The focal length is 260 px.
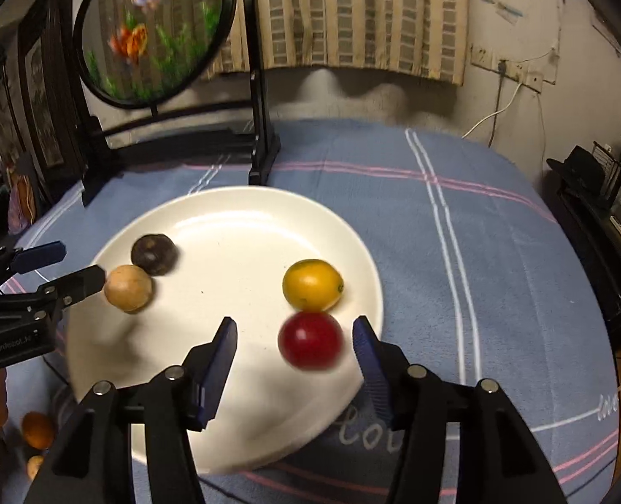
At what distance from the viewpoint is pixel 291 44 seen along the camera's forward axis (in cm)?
62.3

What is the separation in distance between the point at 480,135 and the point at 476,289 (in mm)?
877

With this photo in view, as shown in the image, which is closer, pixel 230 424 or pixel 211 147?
pixel 230 424

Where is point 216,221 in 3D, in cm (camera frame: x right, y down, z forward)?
(-9.5, -3.1, 24.9)

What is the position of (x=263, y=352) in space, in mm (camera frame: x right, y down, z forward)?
(-31, 68, 165)

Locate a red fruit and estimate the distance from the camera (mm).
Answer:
[310, 340], 138 mm

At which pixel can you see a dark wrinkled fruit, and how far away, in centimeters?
(154, 254), 20.1 centimeters

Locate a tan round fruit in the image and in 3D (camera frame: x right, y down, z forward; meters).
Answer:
[128, 287], at (-0.146, 0.028, 0.169)

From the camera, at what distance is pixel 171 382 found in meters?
0.07

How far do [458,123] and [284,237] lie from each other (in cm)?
91.6

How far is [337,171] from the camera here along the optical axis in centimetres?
31.8

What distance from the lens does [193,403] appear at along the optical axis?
0.06 metres

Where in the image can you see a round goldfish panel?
(152, 41)

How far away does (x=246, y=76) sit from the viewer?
2.615ft

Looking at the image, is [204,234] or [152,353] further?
[204,234]

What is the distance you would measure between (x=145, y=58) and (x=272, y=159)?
258 mm

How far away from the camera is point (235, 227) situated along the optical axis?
24.5 centimetres

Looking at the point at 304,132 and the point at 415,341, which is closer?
the point at 415,341

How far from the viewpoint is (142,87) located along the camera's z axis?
0.27m

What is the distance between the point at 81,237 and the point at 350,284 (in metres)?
0.37

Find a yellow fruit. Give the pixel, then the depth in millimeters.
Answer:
[312,285], 165 millimeters

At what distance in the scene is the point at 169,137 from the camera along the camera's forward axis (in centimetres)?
33.5

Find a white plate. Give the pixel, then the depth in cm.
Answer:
(232,209), 25.2 cm
